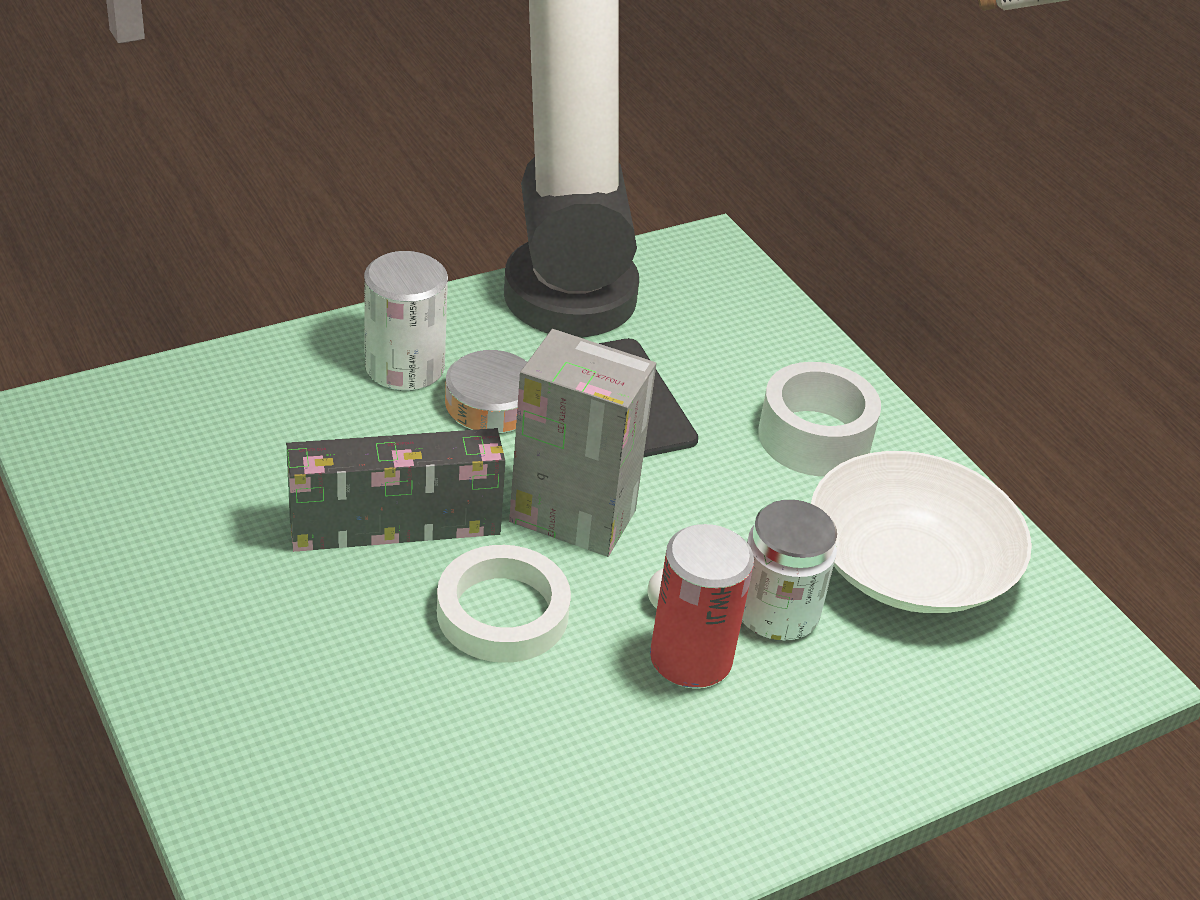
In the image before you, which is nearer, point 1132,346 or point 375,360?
point 375,360

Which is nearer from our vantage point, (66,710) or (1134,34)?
(66,710)

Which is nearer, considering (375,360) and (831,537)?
(831,537)

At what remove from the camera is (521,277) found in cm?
165.2

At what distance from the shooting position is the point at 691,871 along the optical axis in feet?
3.944

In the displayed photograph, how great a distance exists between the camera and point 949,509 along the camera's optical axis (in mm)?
1482

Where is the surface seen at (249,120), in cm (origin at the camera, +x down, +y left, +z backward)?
(-61.0, 64.9, -315.3)

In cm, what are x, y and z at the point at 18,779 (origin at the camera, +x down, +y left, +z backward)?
(39.2, 69.2, -202.6)

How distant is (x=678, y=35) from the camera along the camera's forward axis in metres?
3.541

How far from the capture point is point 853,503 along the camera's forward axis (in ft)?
4.840

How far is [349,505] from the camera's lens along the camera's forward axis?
1377 mm

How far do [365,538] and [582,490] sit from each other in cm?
18.4

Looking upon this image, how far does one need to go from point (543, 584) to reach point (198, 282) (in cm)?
157.0

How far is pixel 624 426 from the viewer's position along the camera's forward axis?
4.362 ft

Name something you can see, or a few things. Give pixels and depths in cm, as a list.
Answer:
- can (701, 605): 126.1 cm

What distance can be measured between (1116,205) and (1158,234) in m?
0.106

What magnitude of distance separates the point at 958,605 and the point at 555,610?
320 mm

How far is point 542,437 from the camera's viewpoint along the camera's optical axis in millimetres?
1371
